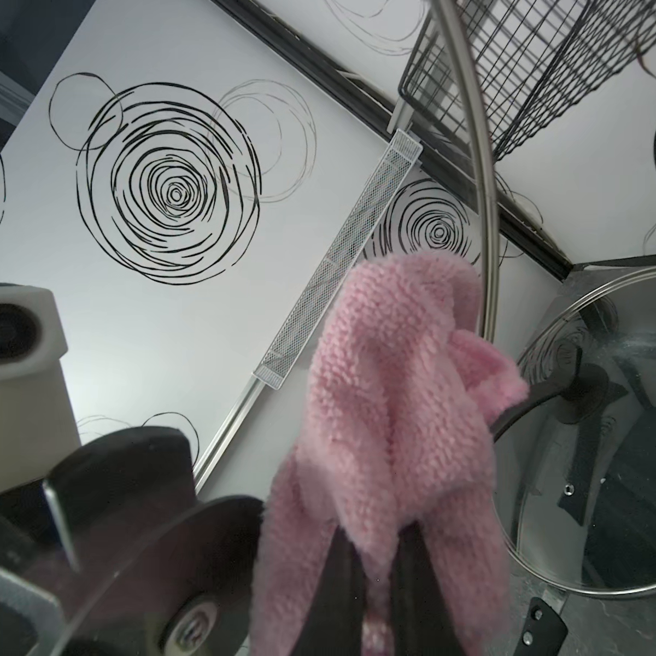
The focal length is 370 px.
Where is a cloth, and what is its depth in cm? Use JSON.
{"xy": [391, 426], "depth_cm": 9.0}
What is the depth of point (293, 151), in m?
0.673
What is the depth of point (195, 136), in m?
0.655
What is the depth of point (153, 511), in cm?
10.6
